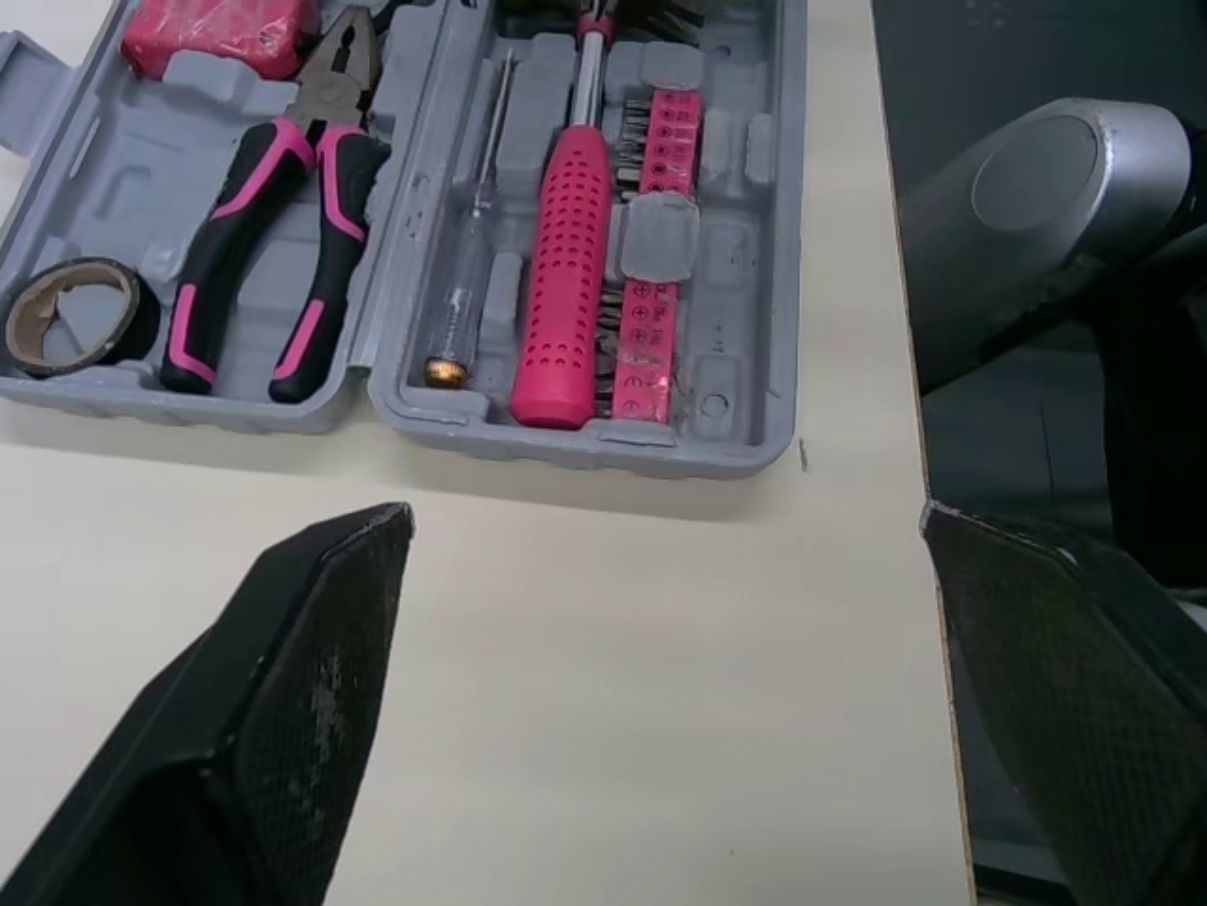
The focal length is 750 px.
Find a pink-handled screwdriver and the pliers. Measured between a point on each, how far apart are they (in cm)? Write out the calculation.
Pink-handled screwdriver: pixel (555, 376), depth ~ 20.9 cm
Pliers: pixel (321, 133), depth ~ 24.9 cm
Offset in the image plane ~ 12.0 cm
Depth offset = 24.9 - 20.9 = 4.0 cm
Total distance = sqrt(offset in the image plane**2 + depth offset**2) = sqrt(12.0**2 + 4.0**2) = 12.6 cm
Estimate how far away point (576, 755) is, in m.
0.193
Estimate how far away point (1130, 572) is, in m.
0.069
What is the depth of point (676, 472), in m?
0.212
